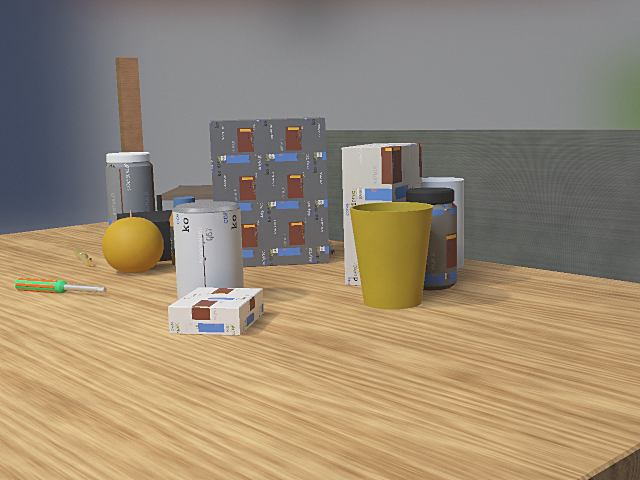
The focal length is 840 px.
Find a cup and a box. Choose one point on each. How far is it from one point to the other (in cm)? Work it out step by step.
Cup: at (392, 252), depth ≈ 86.2 cm
Box: at (216, 311), depth ≈ 79.4 cm
Gap across the image ≈ 18.2 cm
Depth gap = 86.2 − 79.4 = 6.8 cm
Total distance = √(gap across the image² + depth gap²) = √(18.2² + 6.8²) = 19.4 cm
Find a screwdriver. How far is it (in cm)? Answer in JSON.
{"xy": [53, 286], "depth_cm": 100.1}
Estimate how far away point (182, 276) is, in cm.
90.7
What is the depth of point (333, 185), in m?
1.762
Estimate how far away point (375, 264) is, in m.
0.871
